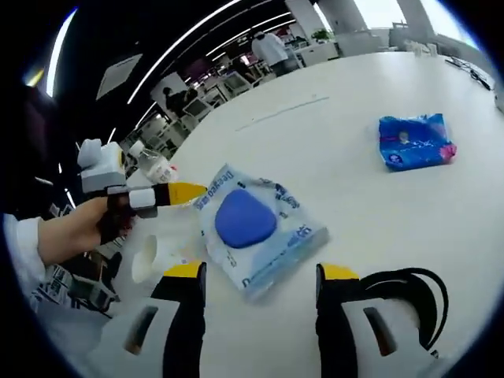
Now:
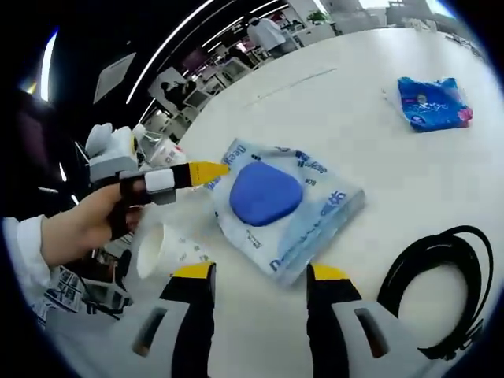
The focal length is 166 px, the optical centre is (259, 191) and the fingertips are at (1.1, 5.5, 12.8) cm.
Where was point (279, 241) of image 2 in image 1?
[251, 263]
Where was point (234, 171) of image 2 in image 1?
[220, 195]
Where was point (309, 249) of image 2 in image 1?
[274, 273]
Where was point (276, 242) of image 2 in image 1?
[249, 264]
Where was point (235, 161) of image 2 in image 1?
[222, 185]
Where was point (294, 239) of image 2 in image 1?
[264, 263]
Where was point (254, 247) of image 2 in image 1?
[231, 266]
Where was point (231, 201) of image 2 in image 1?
[216, 222]
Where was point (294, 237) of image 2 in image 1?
[263, 261]
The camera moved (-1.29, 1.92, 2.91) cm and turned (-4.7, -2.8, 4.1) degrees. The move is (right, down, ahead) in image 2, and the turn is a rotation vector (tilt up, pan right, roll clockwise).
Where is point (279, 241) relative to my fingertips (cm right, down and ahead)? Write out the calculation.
Match in image 1: (251, 263)
Lens distortion: small
Corrected for the turn = (251, 263) rotated by (4.7, 2.8, -4.1) degrees = (264, 247)
Disparity in x = 264 − 279 = -15 px
Pixels from centre = 264 − 259 = 5 px
Depth = (focal length × move right − pixels from centre × move ahead) ÷ disparity = (166 × (-1.29) − 5 × 2.91) ÷ (-15) = (-214.14 − 14.55) ÷ (-15) = -228.69 ÷ (-15) = 15.2 cm
Right of the camera ≈ 1.9 cm
Down from the camera ≈ 4.8 cm
From the fingertips = (right, down, depth) − fingertips = (1.9, 4.8, 15.2) − (1.1, 5.5, 12.8) = (0.8, -0.7, 2.4) cm
Between the fingers? no
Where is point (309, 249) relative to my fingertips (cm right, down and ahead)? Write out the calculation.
Match in image 1: (274, 273)
Lens distortion: too large to triangulate
Depth ≈ 11.9 cm
Right of the camera ≈ 3.9 cm
Down from the camera ≈ 4.5 cm
From the fingertips = (right, down, depth) − fingertips = (3.9, 4.5, 11.9) − (1.1, 5.5, 12.8) = (2.8, -1.0, -0.9) cm
Between the fingers? maybe
